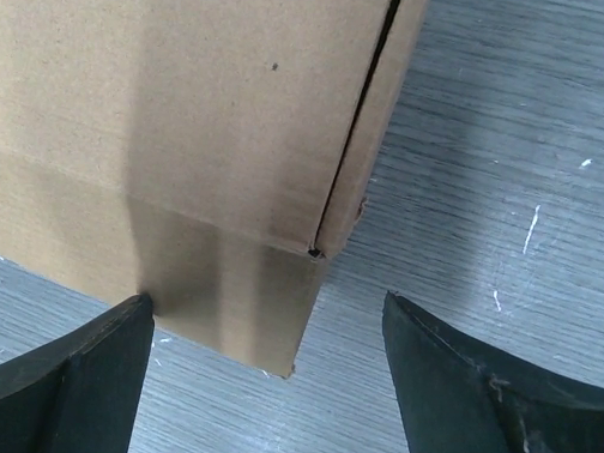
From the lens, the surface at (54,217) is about 13 centimetres away.
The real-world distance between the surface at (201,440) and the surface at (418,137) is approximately 16 centimetres.
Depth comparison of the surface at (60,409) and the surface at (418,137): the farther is the surface at (418,137).
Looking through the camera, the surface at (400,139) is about 16 centimetres away.
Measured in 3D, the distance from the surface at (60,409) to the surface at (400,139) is 12 centimetres.
